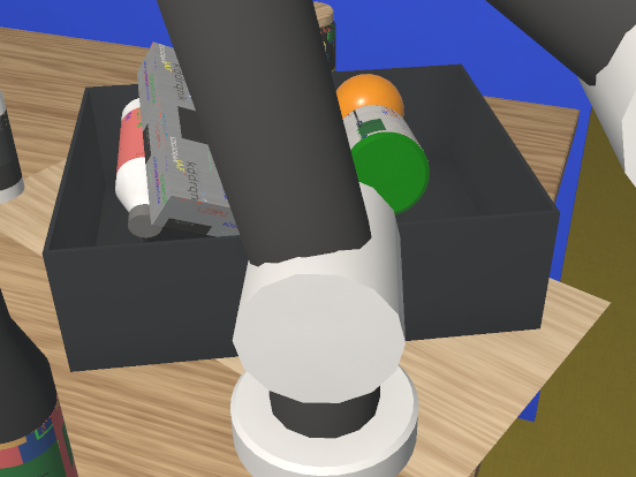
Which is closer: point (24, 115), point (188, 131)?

point (188, 131)

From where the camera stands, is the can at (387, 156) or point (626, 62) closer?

point (626, 62)

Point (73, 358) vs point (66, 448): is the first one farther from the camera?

Yep

